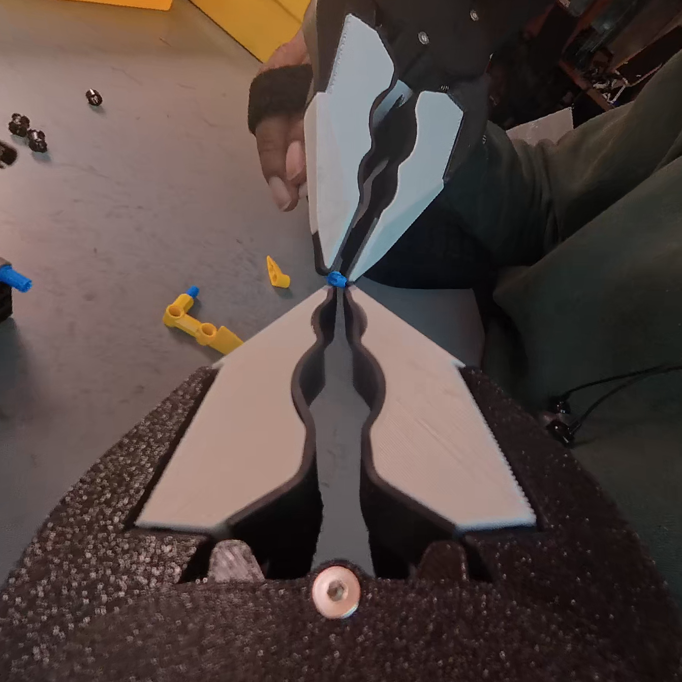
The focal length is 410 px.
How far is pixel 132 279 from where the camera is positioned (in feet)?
0.62

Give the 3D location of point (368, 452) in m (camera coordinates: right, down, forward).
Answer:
(0.005, 0.021, 0.077)

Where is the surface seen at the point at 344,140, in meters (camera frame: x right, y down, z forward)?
(0.002, -0.074, 0.149)

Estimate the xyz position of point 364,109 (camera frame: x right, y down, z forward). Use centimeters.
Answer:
(0.9, -8.9, 15.4)

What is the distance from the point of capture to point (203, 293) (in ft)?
0.67

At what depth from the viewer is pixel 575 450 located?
21.6cm

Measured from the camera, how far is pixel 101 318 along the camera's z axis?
0.17 m

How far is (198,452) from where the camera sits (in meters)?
0.08

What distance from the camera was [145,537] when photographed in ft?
0.21

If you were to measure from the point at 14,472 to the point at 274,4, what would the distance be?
39.1 cm

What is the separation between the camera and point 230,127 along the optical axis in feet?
0.98

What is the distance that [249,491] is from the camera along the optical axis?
0.07m

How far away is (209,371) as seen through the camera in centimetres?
9.7

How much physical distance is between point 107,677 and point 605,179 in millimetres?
391

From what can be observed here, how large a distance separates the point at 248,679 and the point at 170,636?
0.01 metres
